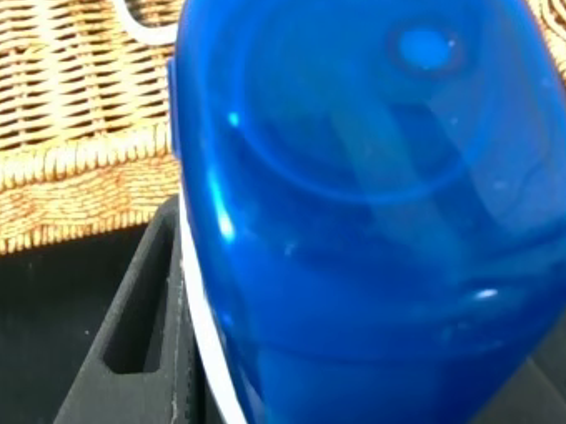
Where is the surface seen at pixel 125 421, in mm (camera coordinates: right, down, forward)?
(-22, 29, 72)

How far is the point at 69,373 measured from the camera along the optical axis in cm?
18.7

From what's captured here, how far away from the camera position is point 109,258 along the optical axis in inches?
7.91

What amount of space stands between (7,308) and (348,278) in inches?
7.11

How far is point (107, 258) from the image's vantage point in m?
0.201

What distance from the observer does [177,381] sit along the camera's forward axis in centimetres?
7.8

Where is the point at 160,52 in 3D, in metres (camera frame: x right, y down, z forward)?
(-0.052, -0.067, 0.224)

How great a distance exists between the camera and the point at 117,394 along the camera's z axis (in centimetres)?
7.5

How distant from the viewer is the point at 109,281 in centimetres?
19.8

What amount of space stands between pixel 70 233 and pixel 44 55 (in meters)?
0.080

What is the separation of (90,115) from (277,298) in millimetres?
186

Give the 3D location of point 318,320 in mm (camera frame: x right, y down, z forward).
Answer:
(3, 10, 51)

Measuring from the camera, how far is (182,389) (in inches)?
3.01

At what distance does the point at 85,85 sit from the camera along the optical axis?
0.216 metres

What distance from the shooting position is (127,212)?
0.626ft
